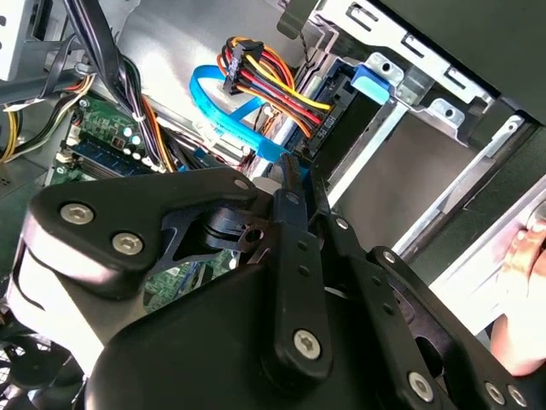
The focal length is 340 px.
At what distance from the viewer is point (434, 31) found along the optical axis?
122 mm

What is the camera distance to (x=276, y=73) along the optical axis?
0.19 m

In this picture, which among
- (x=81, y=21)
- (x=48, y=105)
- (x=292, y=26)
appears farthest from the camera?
(x=48, y=105)

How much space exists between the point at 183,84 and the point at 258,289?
0.26 m

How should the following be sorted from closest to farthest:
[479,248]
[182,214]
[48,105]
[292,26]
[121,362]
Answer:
[121,362] → [182,214] → [292,26] → [48,105] → [479,248]

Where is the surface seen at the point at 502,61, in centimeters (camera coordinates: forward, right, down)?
(12.5, 8.6, -5.3)

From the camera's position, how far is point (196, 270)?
0.34 m

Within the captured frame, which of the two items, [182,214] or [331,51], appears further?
[331,51]

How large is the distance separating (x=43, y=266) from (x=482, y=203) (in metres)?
0.16

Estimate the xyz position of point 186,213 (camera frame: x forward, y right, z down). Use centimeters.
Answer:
(9.5, -2.4, 0.3)

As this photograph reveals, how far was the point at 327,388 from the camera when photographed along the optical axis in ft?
0.22

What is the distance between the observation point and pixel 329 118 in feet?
0.48

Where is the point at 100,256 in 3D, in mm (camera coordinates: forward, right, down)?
(67, -34, 11)

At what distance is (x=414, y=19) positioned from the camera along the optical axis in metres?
0.12

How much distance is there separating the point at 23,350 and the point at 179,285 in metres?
0.15

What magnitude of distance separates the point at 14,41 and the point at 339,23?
13.0cm

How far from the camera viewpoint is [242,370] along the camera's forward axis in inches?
2.50

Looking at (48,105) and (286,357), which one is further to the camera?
(48,105)

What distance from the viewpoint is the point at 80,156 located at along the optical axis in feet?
1.00

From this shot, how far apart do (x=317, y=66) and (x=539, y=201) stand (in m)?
0.30

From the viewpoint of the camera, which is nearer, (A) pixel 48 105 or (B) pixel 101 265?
(B) pixel 101 265

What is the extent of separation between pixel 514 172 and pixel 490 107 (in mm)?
31

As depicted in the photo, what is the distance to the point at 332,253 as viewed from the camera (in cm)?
11.3
